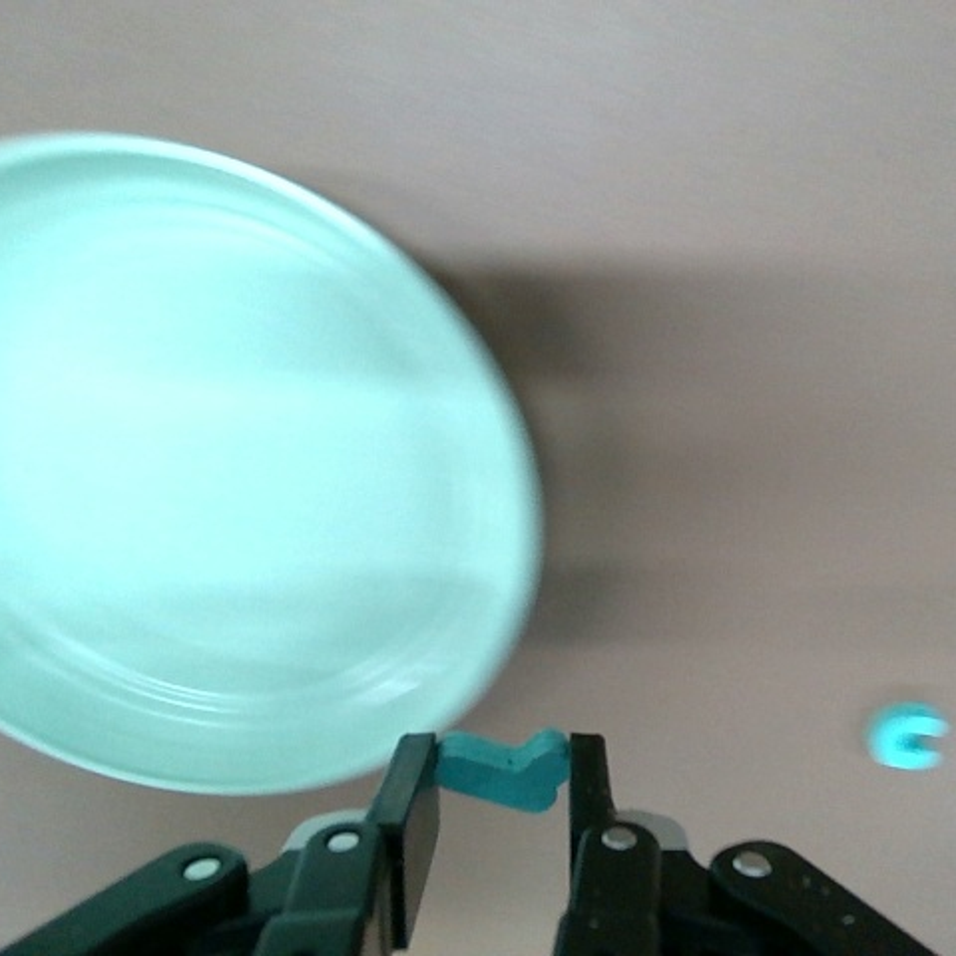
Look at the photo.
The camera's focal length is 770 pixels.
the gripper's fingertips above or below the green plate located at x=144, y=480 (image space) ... Below.
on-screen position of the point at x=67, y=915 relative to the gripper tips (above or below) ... Below.
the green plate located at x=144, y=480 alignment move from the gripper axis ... Left by 11.2 cm, up by 5.8 cm.
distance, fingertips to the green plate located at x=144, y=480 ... 14.6 cm.
